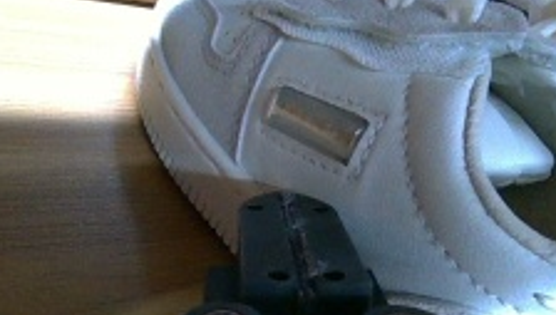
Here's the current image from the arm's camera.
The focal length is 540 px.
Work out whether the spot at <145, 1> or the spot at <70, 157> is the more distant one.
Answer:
spot at <145, 1>
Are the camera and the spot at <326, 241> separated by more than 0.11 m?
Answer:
No
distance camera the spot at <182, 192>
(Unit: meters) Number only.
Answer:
0.131
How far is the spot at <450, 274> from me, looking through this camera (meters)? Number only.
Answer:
0.096
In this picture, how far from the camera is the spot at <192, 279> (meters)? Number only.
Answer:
0.118
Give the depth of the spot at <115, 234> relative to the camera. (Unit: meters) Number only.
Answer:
0.118
